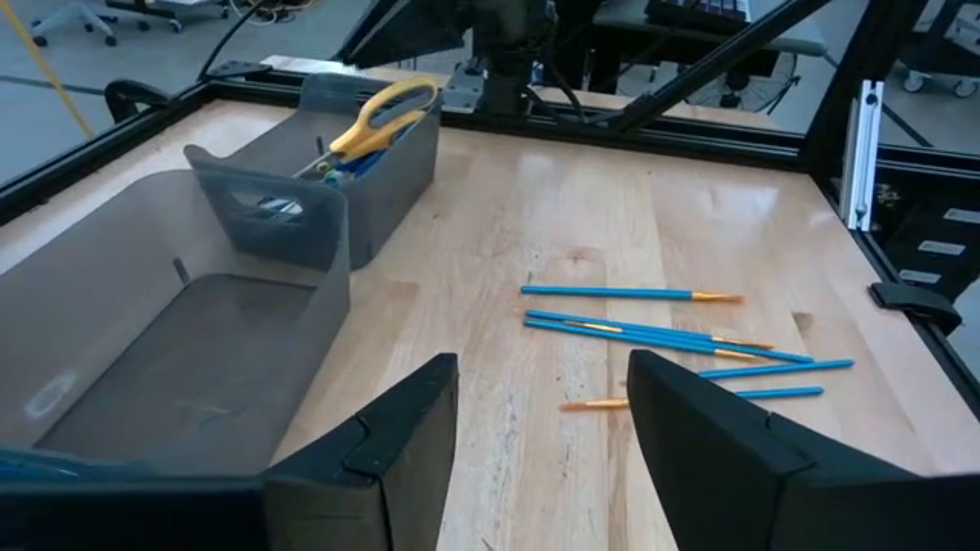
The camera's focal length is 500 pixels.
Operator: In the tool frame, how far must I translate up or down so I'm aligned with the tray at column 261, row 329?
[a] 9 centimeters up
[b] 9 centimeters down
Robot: [b] 9 centimeters down
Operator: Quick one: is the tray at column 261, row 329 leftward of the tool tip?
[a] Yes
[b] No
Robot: [a] Yes
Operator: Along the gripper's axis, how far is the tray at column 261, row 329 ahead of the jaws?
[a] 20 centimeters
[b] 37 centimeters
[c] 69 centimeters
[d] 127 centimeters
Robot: [a] 20 centimeters
